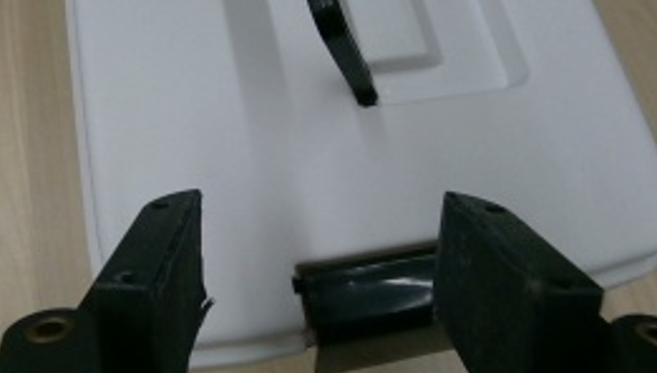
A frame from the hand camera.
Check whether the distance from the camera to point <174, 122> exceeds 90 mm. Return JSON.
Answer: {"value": true}
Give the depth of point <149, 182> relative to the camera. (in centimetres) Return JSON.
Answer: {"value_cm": 15.0}
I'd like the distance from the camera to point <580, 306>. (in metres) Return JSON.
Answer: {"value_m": 0.072}
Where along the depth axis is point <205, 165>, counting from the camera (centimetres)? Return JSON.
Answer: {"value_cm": 15.4}
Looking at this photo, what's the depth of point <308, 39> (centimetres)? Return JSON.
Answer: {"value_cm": 17.5}
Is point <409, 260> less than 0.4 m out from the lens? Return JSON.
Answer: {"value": true}
